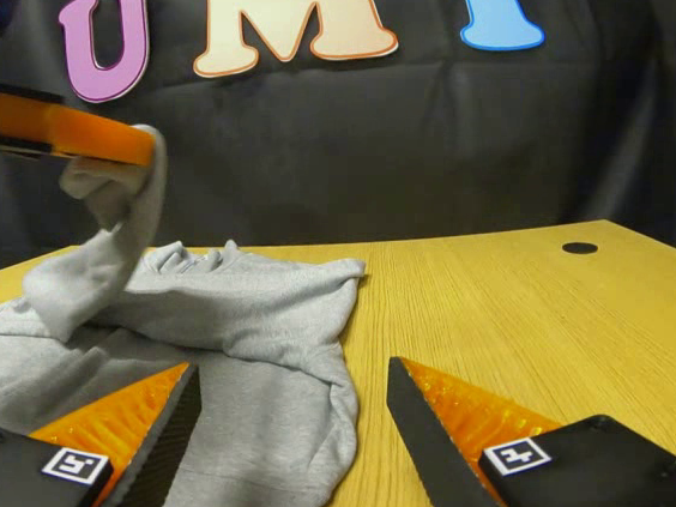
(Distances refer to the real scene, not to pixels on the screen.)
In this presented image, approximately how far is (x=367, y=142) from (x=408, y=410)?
1.853 ft

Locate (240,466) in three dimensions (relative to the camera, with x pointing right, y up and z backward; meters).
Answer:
(-0.050, -0.143, -0.185)

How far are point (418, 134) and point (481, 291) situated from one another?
0.335 m

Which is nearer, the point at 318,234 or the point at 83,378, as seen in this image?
the point at 83,378

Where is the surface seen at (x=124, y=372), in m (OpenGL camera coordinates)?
(-0.174, -0.123, -0.277)

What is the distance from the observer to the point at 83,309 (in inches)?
11.07

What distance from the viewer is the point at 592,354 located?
26.8 cm

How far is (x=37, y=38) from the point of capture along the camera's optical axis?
1.789 ft

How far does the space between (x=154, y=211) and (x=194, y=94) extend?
0.475 m

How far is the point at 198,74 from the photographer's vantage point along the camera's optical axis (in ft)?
1.938

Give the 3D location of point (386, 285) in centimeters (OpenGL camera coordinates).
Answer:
(6.1, -4.7, -48.3)

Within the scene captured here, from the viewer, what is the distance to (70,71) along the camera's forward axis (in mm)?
587

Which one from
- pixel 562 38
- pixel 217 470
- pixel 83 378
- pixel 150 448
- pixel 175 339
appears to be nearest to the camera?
pixel 150 448

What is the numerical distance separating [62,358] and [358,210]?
529 millimetres

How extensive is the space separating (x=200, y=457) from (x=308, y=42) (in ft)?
2.184

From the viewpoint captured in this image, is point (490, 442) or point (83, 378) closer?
point (490, 442)

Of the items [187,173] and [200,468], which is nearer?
[200,468]

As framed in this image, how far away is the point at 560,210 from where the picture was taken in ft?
2.134

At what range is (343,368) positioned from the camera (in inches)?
11.39

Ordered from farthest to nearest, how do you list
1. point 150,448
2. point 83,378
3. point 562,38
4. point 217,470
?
point 562,38 > point 83,378 > point 217,470 > point 150,448

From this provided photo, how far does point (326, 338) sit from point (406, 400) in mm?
194

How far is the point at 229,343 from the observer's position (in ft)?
1.077

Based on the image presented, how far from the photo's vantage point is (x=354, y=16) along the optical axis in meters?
0.544
